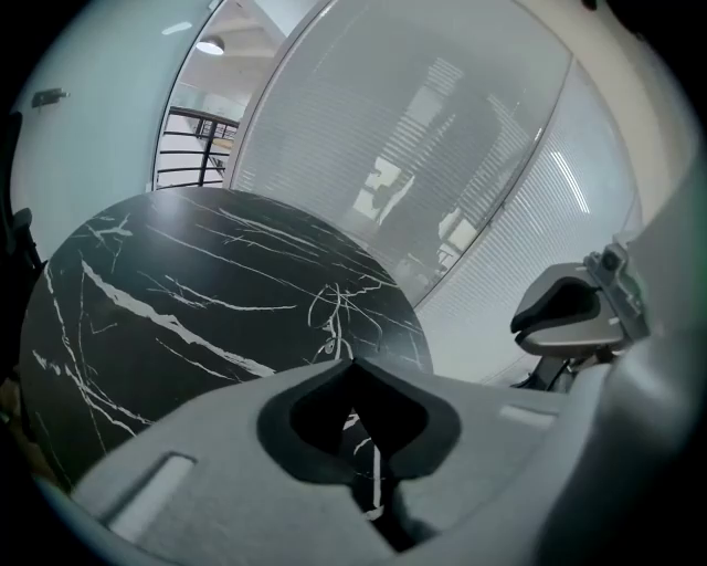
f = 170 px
what is distance between the spot at (324, 208) and the spot at (492, 381)
Use cm.
=> 184.3
How much extra depth does the spot at (403, 239) have over the spot at (229, 359)? Use cm.
=> 52.0
How far does the spot at (382, 192) lie from the point of view of this shot? Use cm.
=> 60.1
Camera distance of the spot at (492, 381)? Use cm.
=> 106.8
